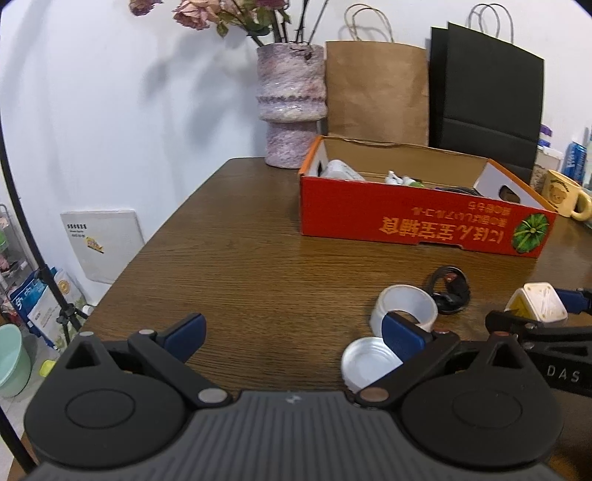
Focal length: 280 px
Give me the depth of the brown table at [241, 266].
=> 10.6 inches
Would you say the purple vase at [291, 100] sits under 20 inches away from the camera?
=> Yep
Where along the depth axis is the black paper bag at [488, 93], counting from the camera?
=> 14.8 inches
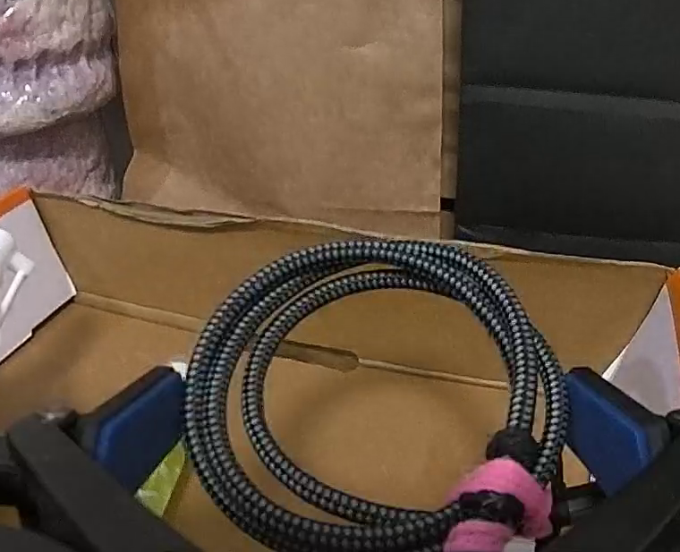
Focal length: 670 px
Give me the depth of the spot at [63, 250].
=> 14.0 inches
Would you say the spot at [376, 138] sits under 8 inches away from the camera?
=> Nope
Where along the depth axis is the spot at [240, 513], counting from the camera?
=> 5.0 inches
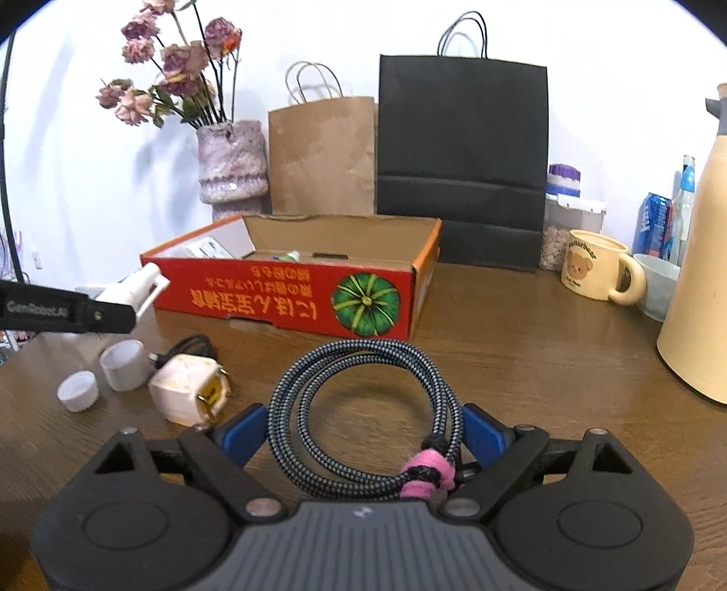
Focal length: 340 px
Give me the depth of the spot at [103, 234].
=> 31.7 inches
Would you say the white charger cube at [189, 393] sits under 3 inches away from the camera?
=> Nope
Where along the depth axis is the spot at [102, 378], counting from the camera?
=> 9.8 inches
